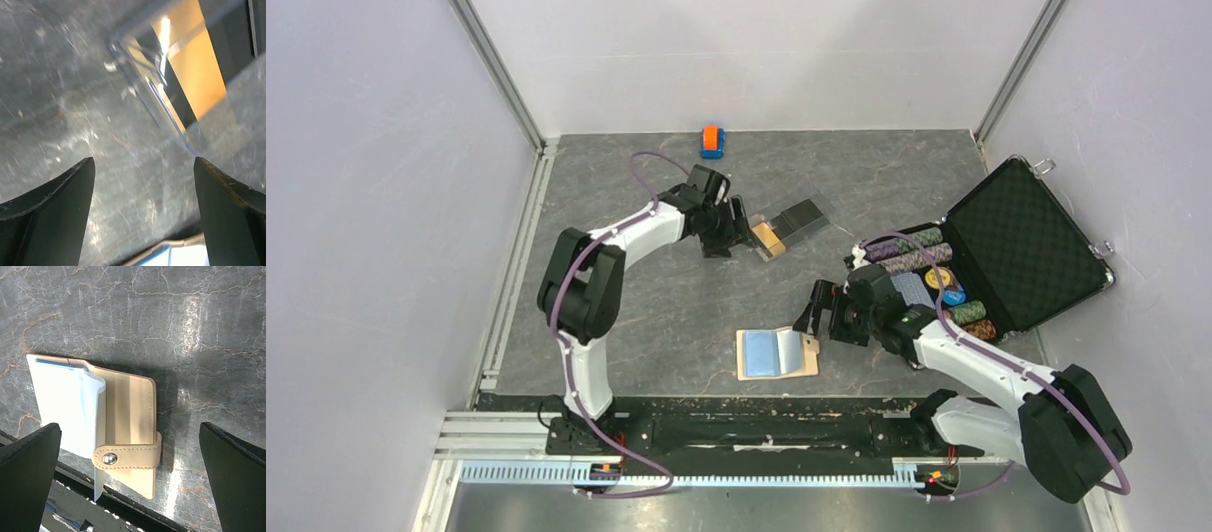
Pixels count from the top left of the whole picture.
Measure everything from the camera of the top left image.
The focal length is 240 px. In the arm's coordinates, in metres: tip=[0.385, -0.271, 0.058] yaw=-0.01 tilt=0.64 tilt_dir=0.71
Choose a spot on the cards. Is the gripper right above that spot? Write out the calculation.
Cards: pixel (196, 72)
Going straight down, the gripper lands at: (115, 134)
Offset right in the picture ≈ 0.057 m
Offset up in the picture ≈ 0.046 m
Picture right, in the arm's axes = (cos(yaw), sin(yaw)) = (cos(-0.01), sin(-0.01)) = (1.000, -0.010)
Picture up, in the arm's axes = (-sin(yaw), cos(yaw)) = (0.010, 1.000)
Move = offset right × picture right + offset up × picture up = 0.057 × (1.000, -0.010) + 0.046 × (0.010, 1.000) = (0.057, 0.045) m
Goal = tip + move = (0.385, -0.271) + (0.057, 0.045) = (0.442, -0.226) m
Length of the move = √(0.057² + 0.045²) = 0.073 m
Lined up (within 0.02 m)? 0.073 ≥ 0.02, so no
